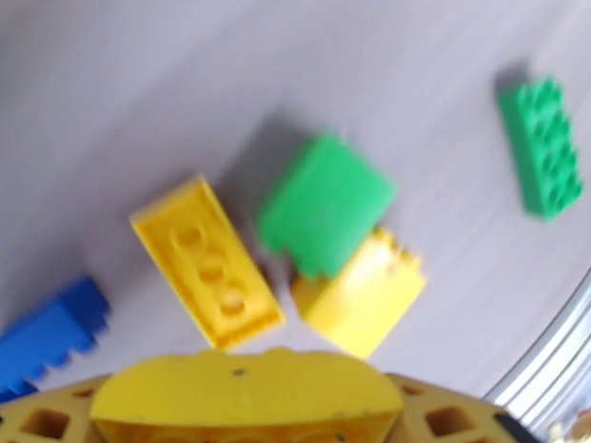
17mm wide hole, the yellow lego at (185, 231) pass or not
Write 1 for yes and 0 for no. 0
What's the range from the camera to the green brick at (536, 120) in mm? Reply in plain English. 133mm, roughly.
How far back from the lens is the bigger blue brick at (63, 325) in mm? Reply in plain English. About 131mm from the camera.
